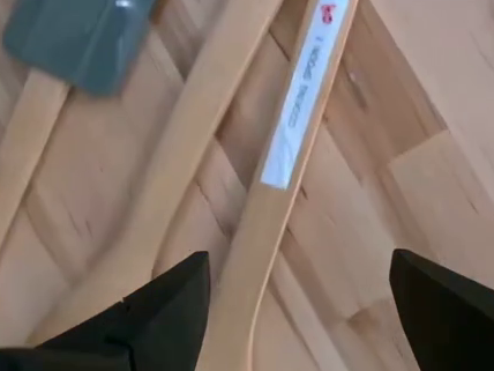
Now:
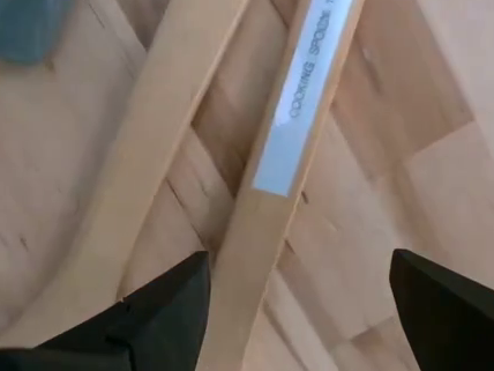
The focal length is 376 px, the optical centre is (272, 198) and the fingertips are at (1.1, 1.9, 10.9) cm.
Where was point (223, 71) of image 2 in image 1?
[241, 96]
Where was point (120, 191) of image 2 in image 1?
[160, 186]
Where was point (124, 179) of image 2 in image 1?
[163, 177]
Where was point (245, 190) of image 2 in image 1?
[254, 184]
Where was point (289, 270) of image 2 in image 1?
[291, 253]
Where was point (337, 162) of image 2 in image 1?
[330, 164]
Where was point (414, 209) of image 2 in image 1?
[399, 205]
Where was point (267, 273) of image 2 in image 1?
[271, 254]
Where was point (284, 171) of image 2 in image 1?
[285, 170]
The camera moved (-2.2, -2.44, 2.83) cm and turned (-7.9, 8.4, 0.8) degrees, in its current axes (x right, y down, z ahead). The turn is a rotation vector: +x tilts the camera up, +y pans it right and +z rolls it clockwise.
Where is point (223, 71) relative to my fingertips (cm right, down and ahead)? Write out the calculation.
In image 1: (241, 96)
Lens distortion: small
Without the rotation = (241, 96) rotated by (7.9, -8.4, -0.8) degrees = (179, 35)
Parallax in x = 179 - 223 = -44 px
Pixels from centre = 179 - 272 = -93 px
Depth = (focal length * move right - pixels from centre * move ahead) / parallax = (376 * (-2.2) - (-93) * 2.83) / (-44) = (-827.2 - (-263.19)) / (-44) = -564.01 / (-44) = 12.8 cm
Right of the camera = (x - centre x) * depth / focal length = (223 - 272) * 12.8 / 376 = -1.7 cm
Down from the camera = (y - centre y) * depth / focal length = (71 - 198) * 12.8 / 376 = -4.3 cm
From the fingertips = (right, down, depth) - fingertips = (-1.7, -4.3, 12.8) - (1.1, 1.9, 10.9) = (-2.8, -6.2, 1.9) cm
Between the fingers? no
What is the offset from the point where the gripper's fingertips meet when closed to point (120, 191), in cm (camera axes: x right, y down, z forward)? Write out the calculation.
In image 1: (160, 186)
Lens distortion: small
Without the rotation = (160, 186) rotated by (7.9, -8.4, -0.8) degrees = (94, 133)
Parallax in y = 133 - 191 = -58 px
Pixels from centre = 133 - 198 = -65 px
Depth = (focal length * move down - pixels from centre * move ahead) / parallax = (376 * (-2.44) - (-65) * 2.83) / (-58) = (-917.44 - (-183.95)) / (-58) = -733.49 / (-58) = 12.6 cm
Right of the camera = (x - centre x) * depth / focal length = (120 - 272) * 12.6 / 376 = -5.1 cm
Down from the camera = (y - centre y) * depth / focal length = (191 - 198) * 12.6 / 376 = -0.2 cm
From the fingertips = (right, down, depth) - fingertips = (-5.1, -0.2, 12.6) - (1.1, 1.9, 10.9) = (-6.2, -2.1, 1.7) cm
Between the fingers? no
